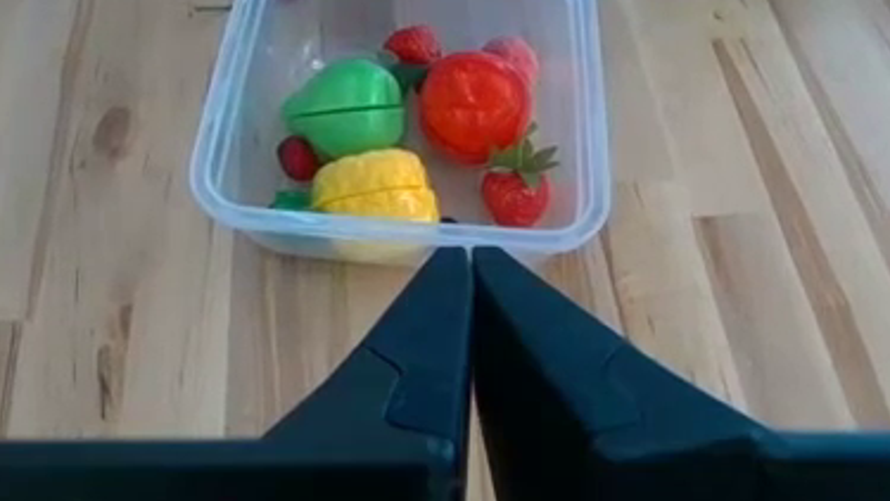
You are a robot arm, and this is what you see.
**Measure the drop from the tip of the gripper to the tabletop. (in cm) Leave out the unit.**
22.9

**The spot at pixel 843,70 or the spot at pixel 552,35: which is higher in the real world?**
spot at pixel 552,35

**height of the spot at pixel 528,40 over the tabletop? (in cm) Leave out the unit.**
1.8

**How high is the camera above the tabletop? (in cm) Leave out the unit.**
33.0

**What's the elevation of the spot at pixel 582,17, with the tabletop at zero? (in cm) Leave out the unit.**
5.7

